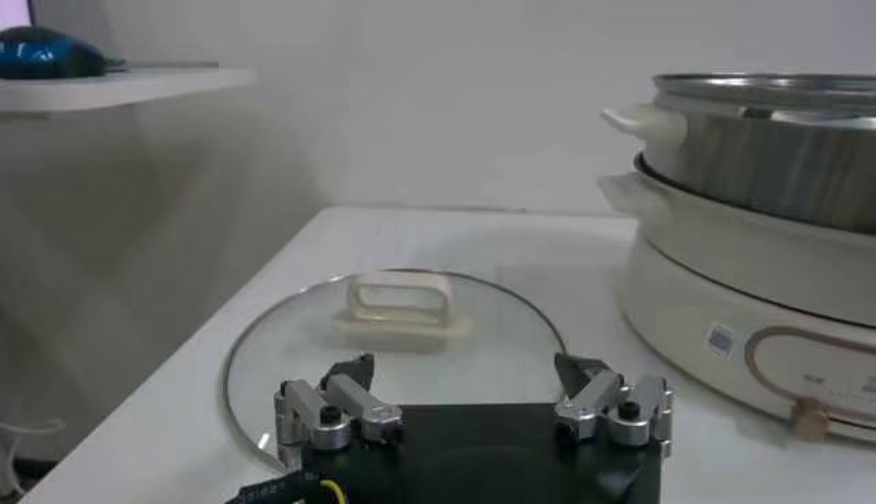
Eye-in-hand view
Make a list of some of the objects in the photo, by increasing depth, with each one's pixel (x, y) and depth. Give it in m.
1. glass pot lid: [816, 92]; 0.243 m
2. stainless steel steamer pot: [802, 148]; 0.251 m
3. white electric cooker: [816, 373]; 0.283 m
4. blue computer mouse: [26, 52]; 0.346 m
5. white shelf: [133, 86]; 0.369 m
6. glass pot lid: [431, 337]; 0.406 m

